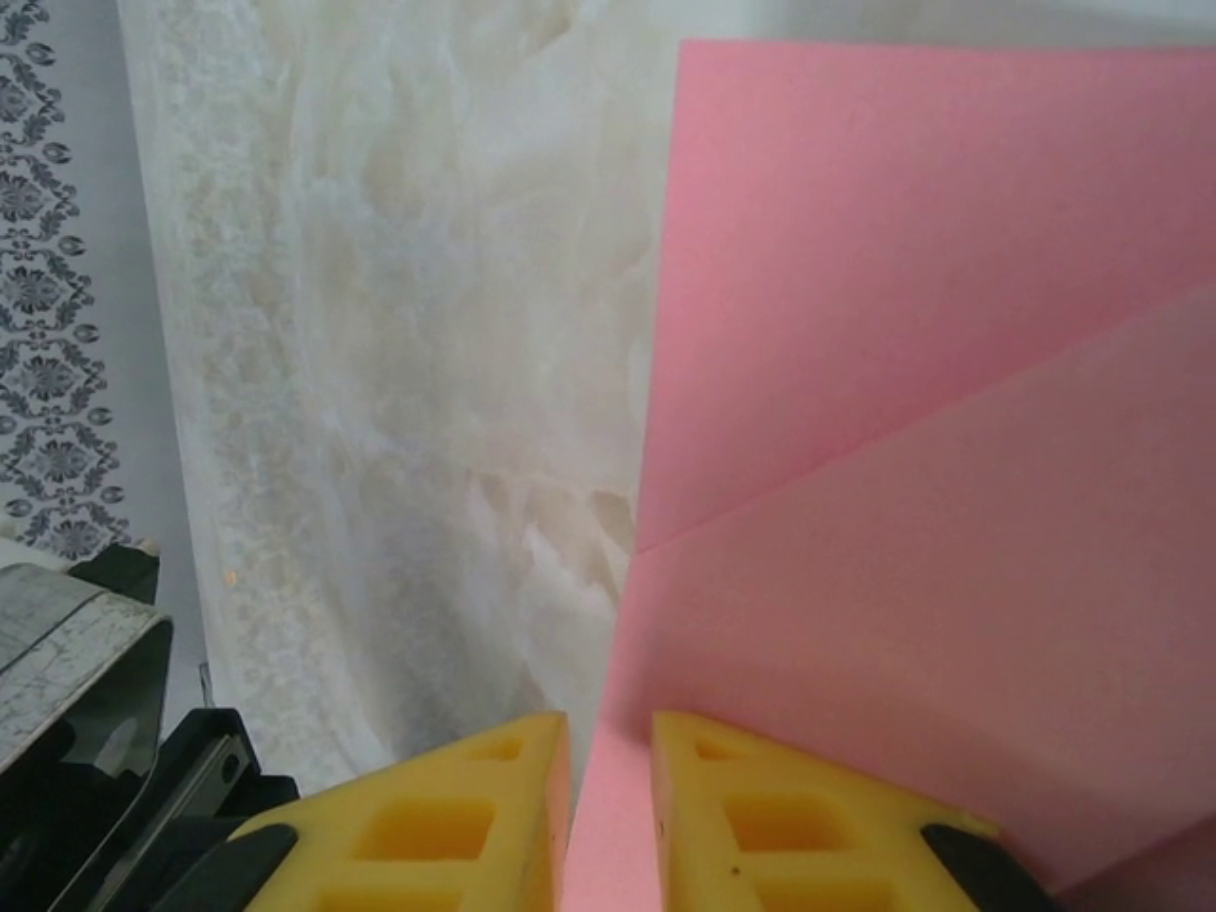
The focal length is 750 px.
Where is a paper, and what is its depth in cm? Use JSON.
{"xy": [912, 380], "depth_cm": 6.4}
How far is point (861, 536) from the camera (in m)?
0.069
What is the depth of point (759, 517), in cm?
7.8
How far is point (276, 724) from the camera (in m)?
0.352
